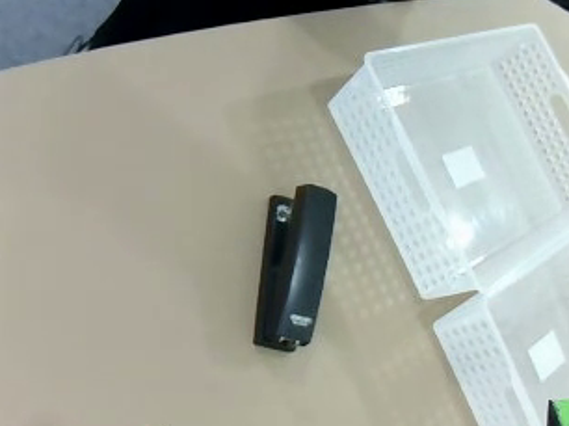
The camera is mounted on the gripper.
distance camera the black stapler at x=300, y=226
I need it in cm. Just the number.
47.0
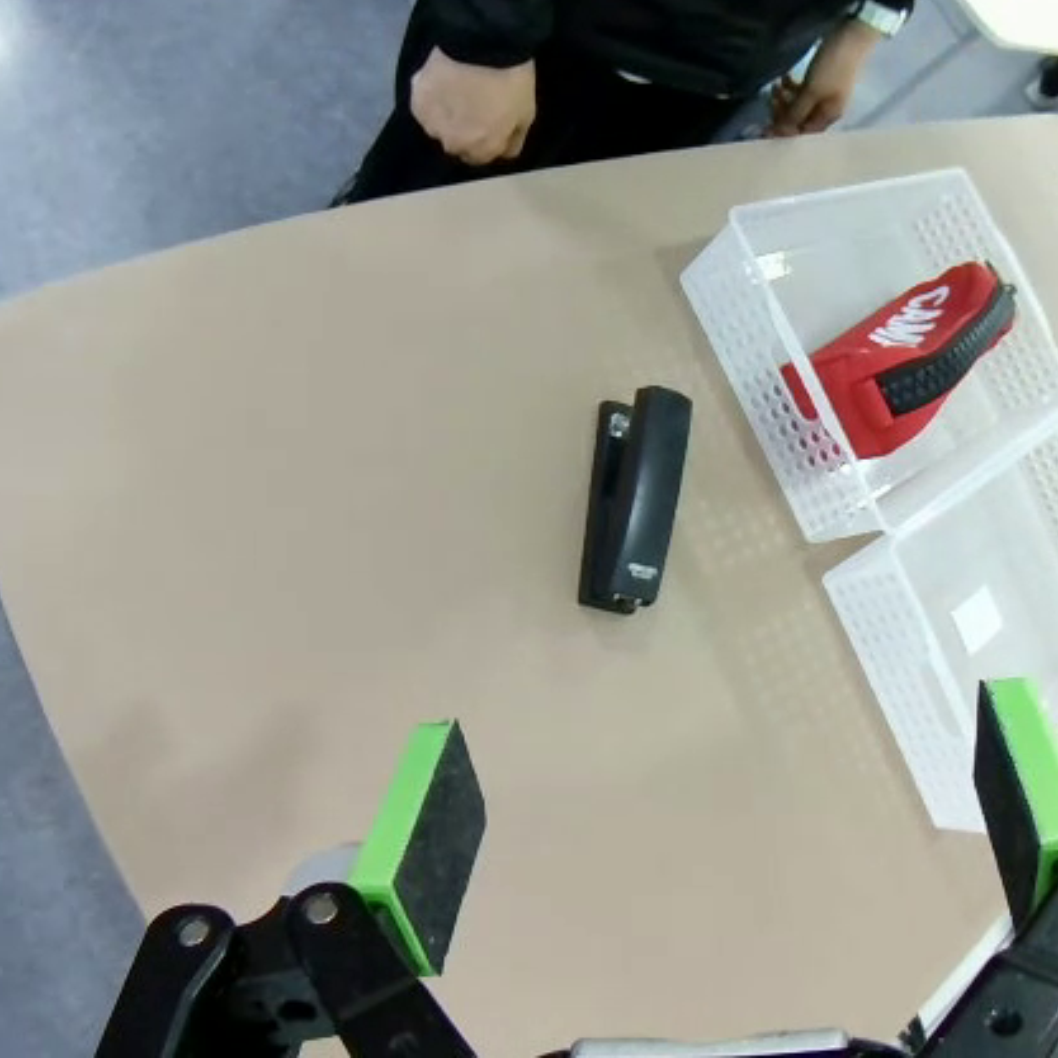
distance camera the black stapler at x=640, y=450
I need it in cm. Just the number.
46.9
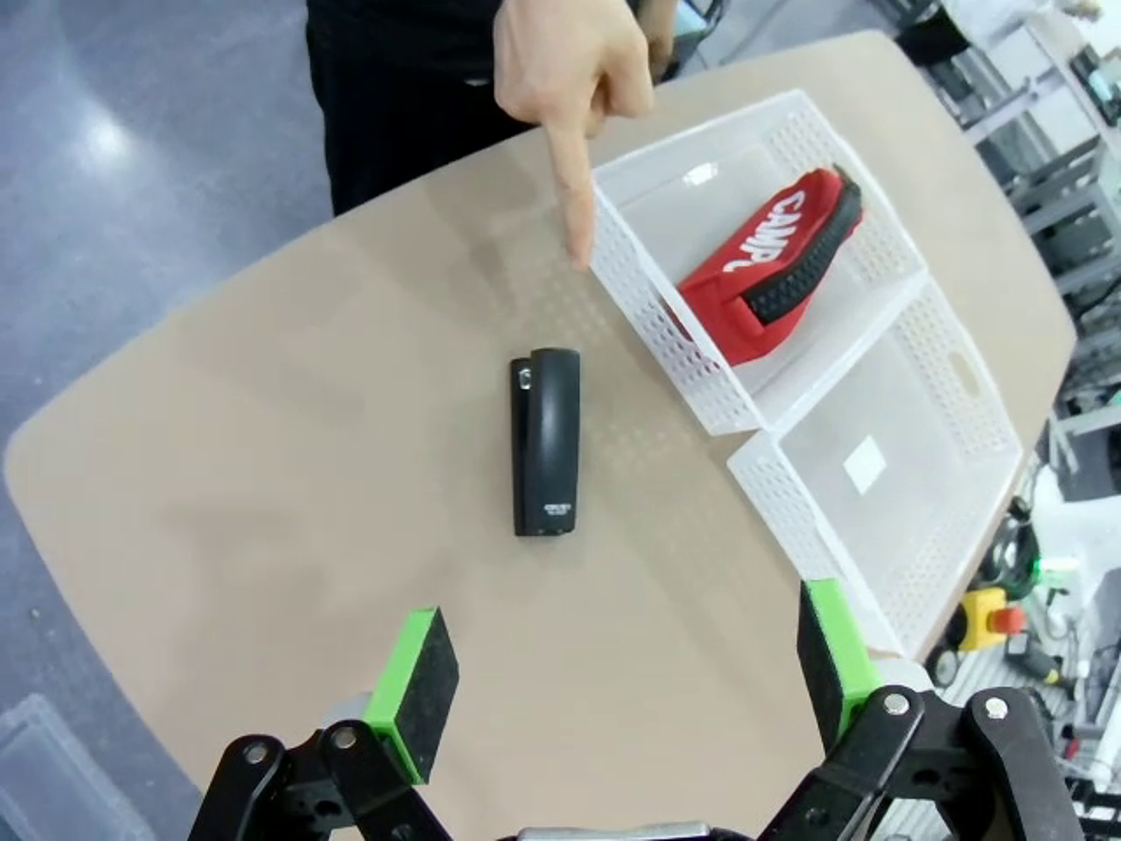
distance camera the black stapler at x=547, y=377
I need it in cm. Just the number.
37.9
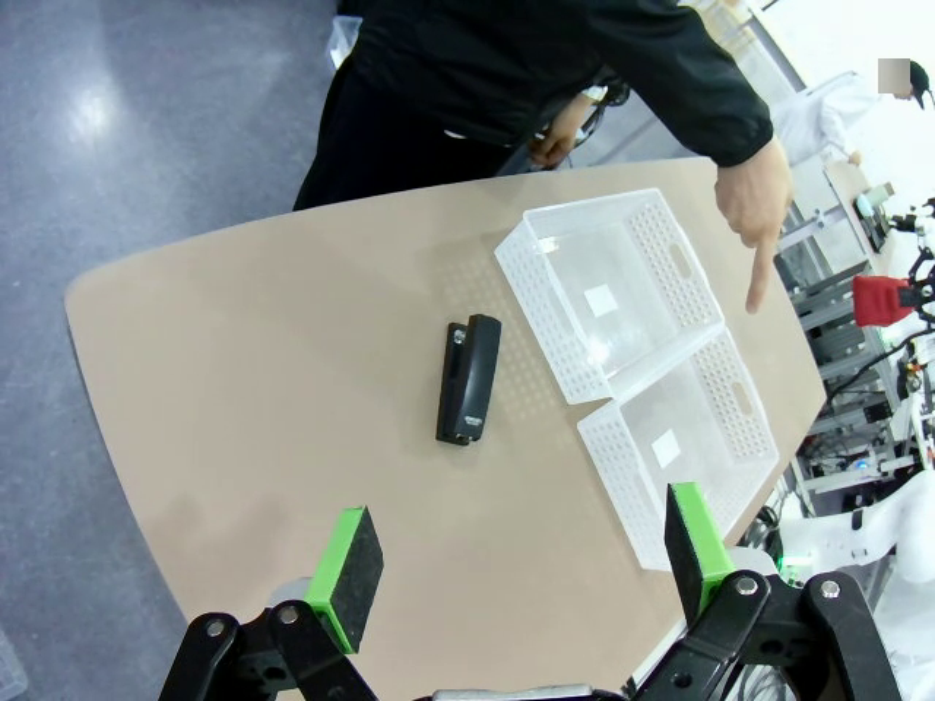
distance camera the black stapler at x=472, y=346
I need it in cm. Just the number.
47.0
